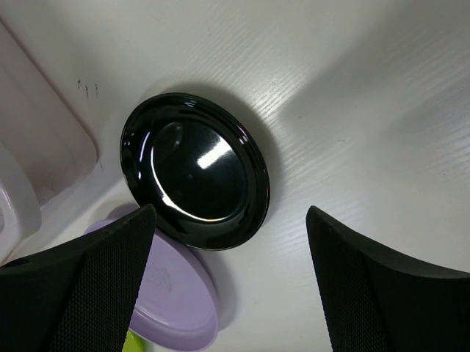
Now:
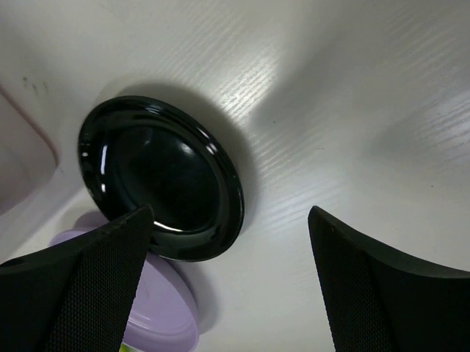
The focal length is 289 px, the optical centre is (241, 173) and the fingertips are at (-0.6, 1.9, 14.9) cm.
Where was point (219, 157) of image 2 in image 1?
[249, 147]
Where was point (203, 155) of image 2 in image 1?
[235, 147]
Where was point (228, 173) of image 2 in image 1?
[256, 163]
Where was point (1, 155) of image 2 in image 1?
[55, 145]
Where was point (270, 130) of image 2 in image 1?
[295, 125]
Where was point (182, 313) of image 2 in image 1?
[202, 307]
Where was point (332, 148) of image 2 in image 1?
[351, 140]
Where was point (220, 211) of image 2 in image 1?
[247, 200]
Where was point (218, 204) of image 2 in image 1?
[245, 193]
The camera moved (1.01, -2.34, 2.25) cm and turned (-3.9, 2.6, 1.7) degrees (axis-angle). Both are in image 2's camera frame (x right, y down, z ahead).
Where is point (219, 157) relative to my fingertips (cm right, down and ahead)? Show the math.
Same point in image 1: (249, 147)
Lens distortion: small
Corrected for the turn = (249, 147) rotated by (3.9, -2.6, -1.7) degrees = (235, 127)
Disparity in y = 127 − 157 = -30 px
Pixels from centre = 127 − 173 = -46 px
Depth = (focal length × move down − pixels from centre × move ahead) / disparity = (289 × (-2.34) − (-46) × 2.25) / (-30) = (-676.26 − (-103.5)) / (-30) = -572.76 / (-30) = 19.1 cm
Right of the camera = (x − centre x) × depth / focal length = (219 − 241) × 19.1 / 289 = -1.5 cm
Down from the camera = (y − centre y) × depth / focal length = (157 − 173) × 19.1 / 289 = -1.1 cm
Offset = (right, down, depth) − fingertips = (-1.5, -1.1, 19.1) − (-0.6, 1.9, 14.9) = (-0.9, -3.0, 4.2) cm
Between the fingers? no
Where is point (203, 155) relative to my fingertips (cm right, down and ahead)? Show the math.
Same point in image 1: (235, 147)
Lens distortion: small
Corrected for the turn = (235, 147) rotated by (3.9, -2.6, -1.7) degrees = (221, 127)
Disparity in y = 127 − 155 = -28 px
Pixels from centre = 127 − 173 = -46 px
Depth = (focal length × move down − pixels from centre × move ahead) / disparity = (289 × (-2.34) − (-46) × 2.25) / (-28) = (-676.26 − (-103.5)) / (-28) = -572.76 / (-28) = 20.5 cm
Right of the camera = (x − centre x) × depth / focal length = (203 − 241) × 20.5 / 289 = -2.7 cm
Down from the camera = (y − centre y) × depth / focal length = (155 − 173) × 20.5 / 289 = -1.3 cm
Offset = (right, down, depth) − fingertips = (-2.7, -1.3, 20.5) − (-0.6, 1.9, 14.9) = (-2.1, -3.2, 5.6) cm
Between the fingers? no
